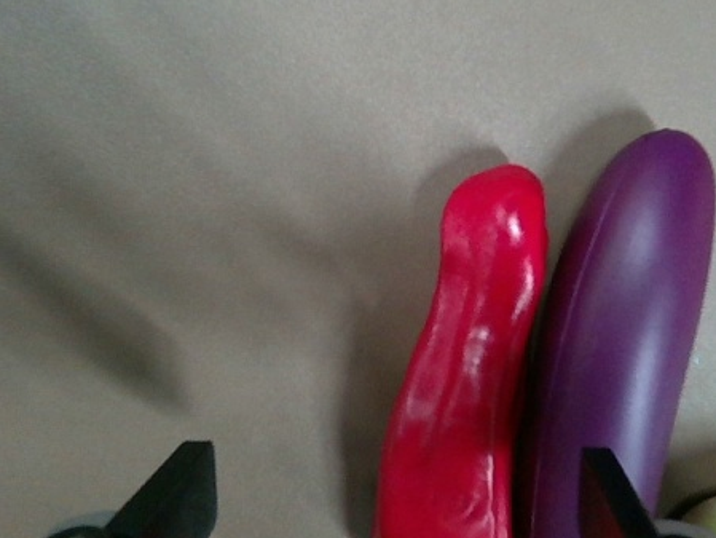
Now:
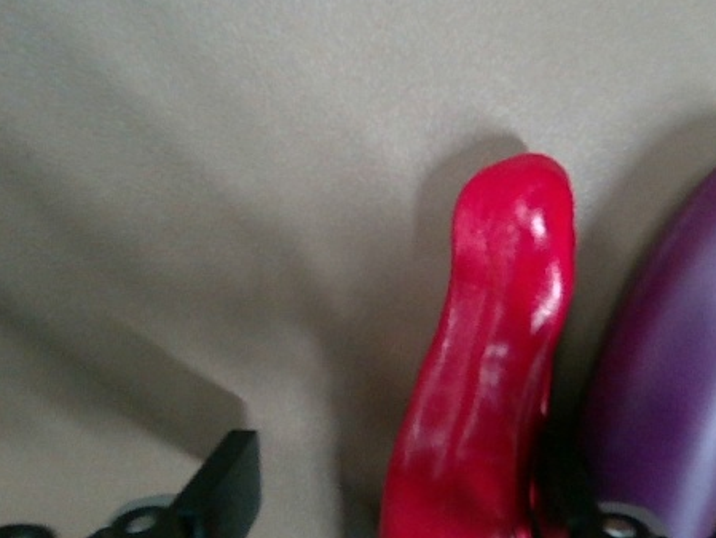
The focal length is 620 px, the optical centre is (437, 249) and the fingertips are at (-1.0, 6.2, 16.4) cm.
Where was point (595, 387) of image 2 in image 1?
[544, 361]
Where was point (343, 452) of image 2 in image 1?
[345, 425]
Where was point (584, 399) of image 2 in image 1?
[535, 371]
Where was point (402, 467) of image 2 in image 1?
[397, 436]
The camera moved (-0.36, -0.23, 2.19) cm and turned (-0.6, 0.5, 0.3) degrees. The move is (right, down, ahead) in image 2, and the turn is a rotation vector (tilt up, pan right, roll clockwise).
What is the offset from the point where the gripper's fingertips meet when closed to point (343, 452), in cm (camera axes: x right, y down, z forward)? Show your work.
Same point in image 1: (345, 425)
Lens distortion: small
Without the rotation = (345, 425) rotated by (0.6, -0.5, -0.3) degrees = (341, 419)
Disparity in y = 419 − 452 = -33 px
Pixels from centre = 419 − 249 = 170 px
Depth = (focal length × move down − pixels from centre × move ahead) / disparity = (620 × (-0.23) − 170 × 2.19) / (-33) = (-142.6 − 372.3) / (-33) = -514.9 / (-33) = 15.6 cm
Right of the camera = (x − centre x) × depth / focal length = (343 − 437) × 15.6 / 620 = -2.4 cm
Down from the camera = (y − centre y) × depth / focal length = (452 − 249) × 15.6 / 620 = 5.1 cm
From the fingertips = (right, down, depth) − fingertips = (-2.4, 5.1, 15.6) − (-1.0, 6.2, 16.4) = (-1.4, -1.1, -0.8) cm
Would closing now pinch that exact spot? maybe
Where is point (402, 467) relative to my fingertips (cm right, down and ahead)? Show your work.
Same point in image 1: (397, 436)
Lens distortion: small
Without the rotation = (397, 436) rotated by (0.6, -0.5, -0.3) degrees = (393, 429)
Disparity in y = 429 − 467 = -38 px
Pixels from centre = 429 − 249 = 180 px
Depth = (focal length × move down − pixels from centre × move ahead) / disparity = (620 × (-0.23) − 180 × 2.19) / (-38) = (-142.6 − 394.2) / (-38) = -536.8 / (-38) = 14.1 cm
Right of the camera = (x − centre x) × depth / focal length = (402 − 437) × 14.1 / 620 = -0.8 cm
Down from the camera = (y − centre y) × depth / focal length = (467 − 249) × 14.1 / 620 = 5.0 cm
From the fingertips = (right, down, depth) − fingertips = (-0.8, 5.0, 14.1) − (-1.0, 6.2, 16.4) = (0.2, -1.2, -2.3) cm
Would closing now pinch that exact spot? maybe
